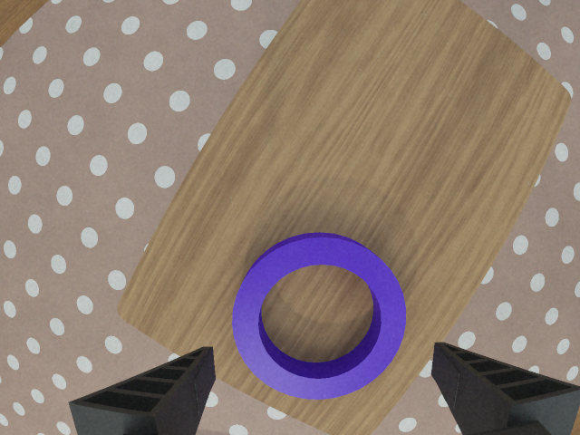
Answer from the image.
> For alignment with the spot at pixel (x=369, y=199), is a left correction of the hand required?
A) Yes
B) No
B)
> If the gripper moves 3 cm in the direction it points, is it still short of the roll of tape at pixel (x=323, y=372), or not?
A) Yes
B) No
A)
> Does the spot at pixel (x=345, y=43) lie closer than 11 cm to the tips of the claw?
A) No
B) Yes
A)
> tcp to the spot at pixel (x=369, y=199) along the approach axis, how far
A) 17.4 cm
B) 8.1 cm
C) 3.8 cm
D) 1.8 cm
B)
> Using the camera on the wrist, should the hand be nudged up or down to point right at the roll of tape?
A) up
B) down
B)
